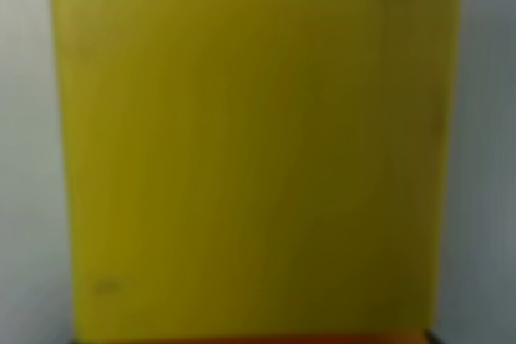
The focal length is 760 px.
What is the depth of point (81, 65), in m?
0.077
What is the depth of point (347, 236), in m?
0.086
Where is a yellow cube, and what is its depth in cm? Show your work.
Pixel: (256, 111)
Endpoints: (66, 154), (445, 152)
Apparent size = √((445 − 66)² + (154 − 152)²) = 379 px
Real size ≈ 4.1 cm
Distance = focal length × real size ÷ apparent size = 760 × 4.1 ÷ 379 = 8.2 cm
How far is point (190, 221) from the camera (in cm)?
8.3
